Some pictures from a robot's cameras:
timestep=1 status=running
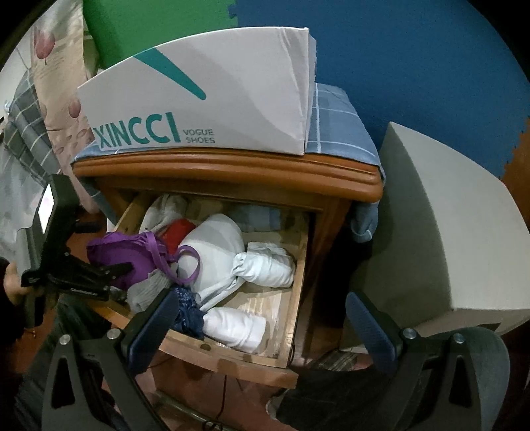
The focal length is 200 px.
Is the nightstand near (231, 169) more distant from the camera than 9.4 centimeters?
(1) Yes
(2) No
(1)

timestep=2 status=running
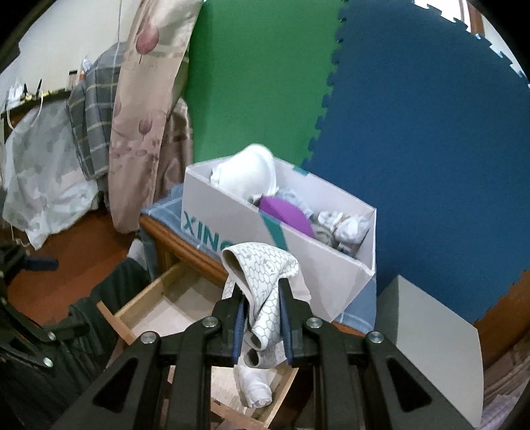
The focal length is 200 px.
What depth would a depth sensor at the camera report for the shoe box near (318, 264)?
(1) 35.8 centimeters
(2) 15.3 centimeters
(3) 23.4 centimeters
(3)

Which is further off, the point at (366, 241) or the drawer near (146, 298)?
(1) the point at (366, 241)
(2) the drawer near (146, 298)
(2)

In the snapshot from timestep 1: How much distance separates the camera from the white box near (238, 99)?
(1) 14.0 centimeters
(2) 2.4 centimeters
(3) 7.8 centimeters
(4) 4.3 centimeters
(1)

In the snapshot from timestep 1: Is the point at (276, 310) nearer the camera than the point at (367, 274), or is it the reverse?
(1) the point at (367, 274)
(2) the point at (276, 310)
(2)

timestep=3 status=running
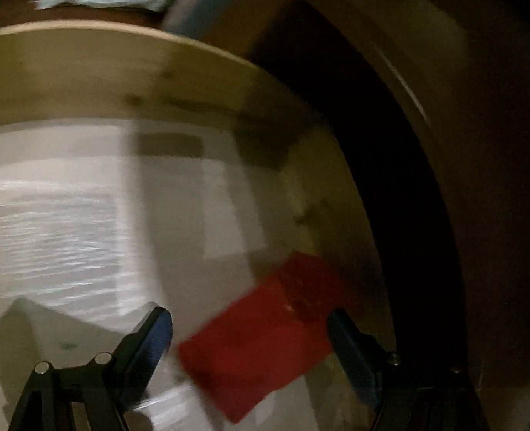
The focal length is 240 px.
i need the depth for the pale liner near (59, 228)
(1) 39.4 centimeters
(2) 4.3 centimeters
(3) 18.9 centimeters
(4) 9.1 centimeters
(4)

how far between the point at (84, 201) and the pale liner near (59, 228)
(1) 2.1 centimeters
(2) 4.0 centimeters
(1)

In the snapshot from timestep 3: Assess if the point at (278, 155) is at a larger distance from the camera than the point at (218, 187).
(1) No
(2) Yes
(2)

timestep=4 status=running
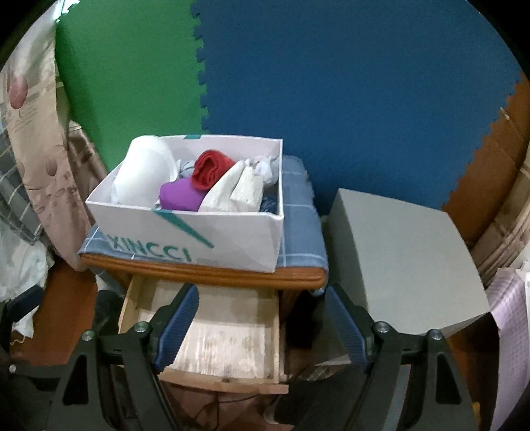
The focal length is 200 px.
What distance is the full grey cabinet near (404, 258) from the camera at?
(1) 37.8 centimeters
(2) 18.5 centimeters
(1)

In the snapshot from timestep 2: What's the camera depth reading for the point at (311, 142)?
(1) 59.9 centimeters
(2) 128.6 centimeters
(1)

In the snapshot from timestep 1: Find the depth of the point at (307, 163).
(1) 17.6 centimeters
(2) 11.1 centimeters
(1)

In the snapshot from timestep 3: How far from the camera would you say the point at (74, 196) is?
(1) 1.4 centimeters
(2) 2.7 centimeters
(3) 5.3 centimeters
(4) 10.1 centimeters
(4)

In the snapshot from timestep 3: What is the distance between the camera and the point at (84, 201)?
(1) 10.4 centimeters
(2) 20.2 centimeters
(1)

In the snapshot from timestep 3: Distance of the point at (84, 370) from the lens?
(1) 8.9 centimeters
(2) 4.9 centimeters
(2)

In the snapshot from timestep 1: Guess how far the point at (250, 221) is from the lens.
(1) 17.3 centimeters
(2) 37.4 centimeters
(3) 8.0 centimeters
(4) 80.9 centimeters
(2)

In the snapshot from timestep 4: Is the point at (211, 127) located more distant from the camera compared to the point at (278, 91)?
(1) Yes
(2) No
(1)

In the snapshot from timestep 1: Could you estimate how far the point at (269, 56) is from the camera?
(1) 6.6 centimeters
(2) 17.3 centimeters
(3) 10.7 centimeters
(3)

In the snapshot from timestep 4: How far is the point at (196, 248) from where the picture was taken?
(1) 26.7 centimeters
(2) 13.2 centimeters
(1)

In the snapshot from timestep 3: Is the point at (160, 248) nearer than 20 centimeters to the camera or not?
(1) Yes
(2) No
(1)

